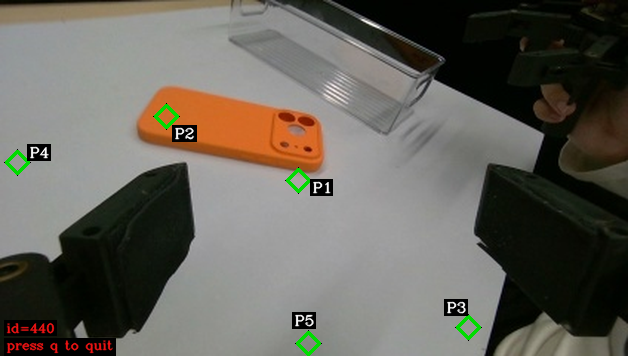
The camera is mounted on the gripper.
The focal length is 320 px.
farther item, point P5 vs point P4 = Point P4
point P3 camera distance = 0.208 metres
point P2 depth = 0.262 metres
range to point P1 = 0.267 metres
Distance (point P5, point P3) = 0.110 metres
